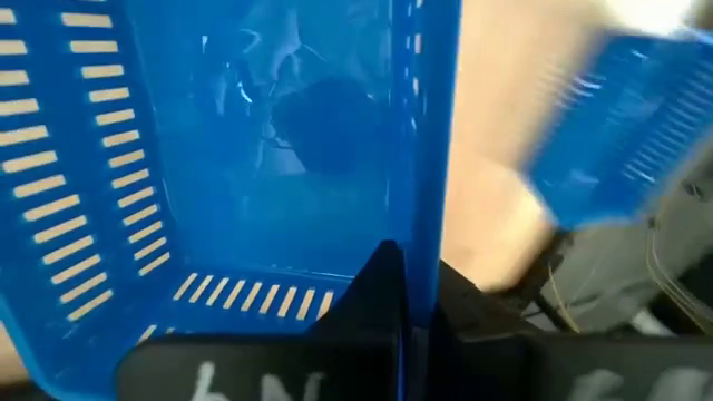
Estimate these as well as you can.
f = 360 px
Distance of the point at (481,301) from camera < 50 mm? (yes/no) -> No.
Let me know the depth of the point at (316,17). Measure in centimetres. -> Approximately 15 cm.
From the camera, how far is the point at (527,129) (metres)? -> Approximately 0.30 m.
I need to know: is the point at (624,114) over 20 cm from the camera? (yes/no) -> Yes.
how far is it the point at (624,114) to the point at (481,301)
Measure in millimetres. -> Approximately 333 mm.
